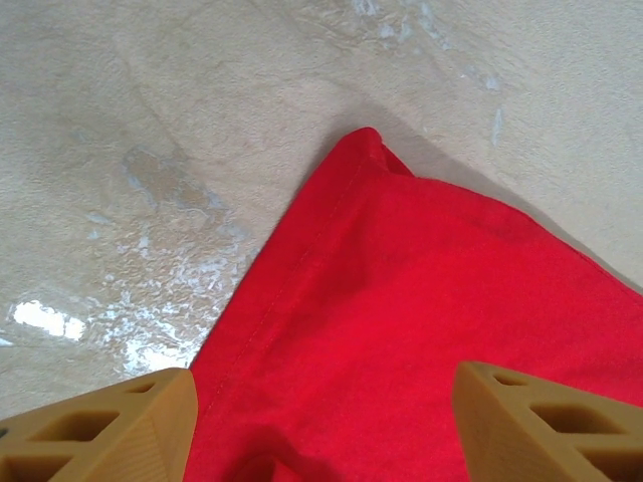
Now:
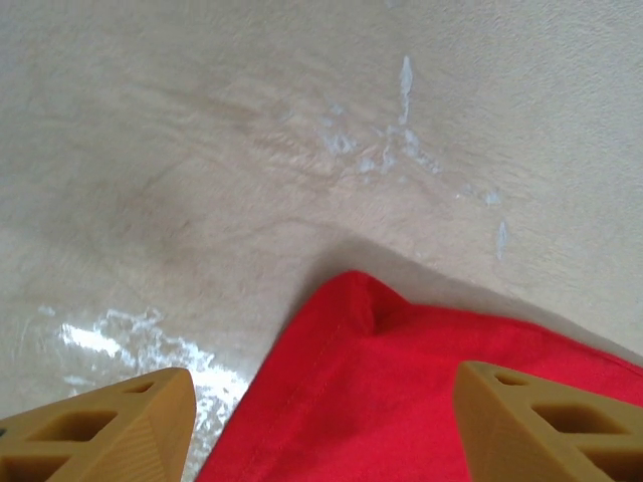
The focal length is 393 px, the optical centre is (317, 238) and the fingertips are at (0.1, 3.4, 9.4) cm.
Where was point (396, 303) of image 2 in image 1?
[404, 169]
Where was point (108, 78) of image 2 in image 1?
out of view
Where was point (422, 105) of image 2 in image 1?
out of view
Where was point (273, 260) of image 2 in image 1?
[297, 114]
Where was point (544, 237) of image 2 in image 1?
[533, 130]
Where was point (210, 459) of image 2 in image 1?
[219, 323]
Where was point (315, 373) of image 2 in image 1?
[328, 231]
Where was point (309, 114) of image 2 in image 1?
out of view
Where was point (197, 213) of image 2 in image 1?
[232, 53]
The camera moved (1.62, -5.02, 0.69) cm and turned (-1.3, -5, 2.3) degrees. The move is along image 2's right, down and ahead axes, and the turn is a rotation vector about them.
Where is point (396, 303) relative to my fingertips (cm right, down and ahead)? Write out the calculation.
Same point in image 1: (404, 169)
Lens distortion: small
With the camera's turn undone = (404, 169) rotated by (1.3, 5, -2.3) degrees = (438, 154)
Parallax in y = 154 - 303 = -149 px
Pixels from centre = 154 - 238 = -84 px
Depth = (focal length * move down - pixels from centre * move ahead) / parallax = (393 * (-5.02) - (-84) * 0.69) / (-149) = (-1972.86 - (-57.96)) / (-149) = -1914.9 / (-149) = 12.9 cm
Right of the camera = (x - centre x) * depth / focal length = (396 - 317) * 12.9 / 393 = 2.6 cm
Down from the camera = (y - centre y) * depth / focal length = (303 - 238) * 12.9 / 393 = 2.1 cm
Offset = (right, down, depth) - fingertips = (2.6, 2.1, 12.9) - (0.1, 3.4, 9.4) = (2.5, -1.3, 3.5) cm
Would the fingertips close on that exact spot? no
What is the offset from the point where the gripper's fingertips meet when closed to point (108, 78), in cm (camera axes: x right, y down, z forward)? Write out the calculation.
Same point in image 1: out of view, so can't triangulate
Estimated depth: about 9.6 cm
Right of the camera = (x - centre x) * depth / focal length = (108 - 317) * 9.6 / 393 = -5.1 cm
Down from the camera = (y - centre y) * depth / focal length = (78 - 238) * 9.6 / 393 = -3.9 cm
Offset = (right, down, depth) - fingertips = (-5.1, -3.9, 9.6) - (0.1, 3.4, 9.4) = (-5.2, -7.3, 0.2) cm
Would the fingertips close on that exact spot? no
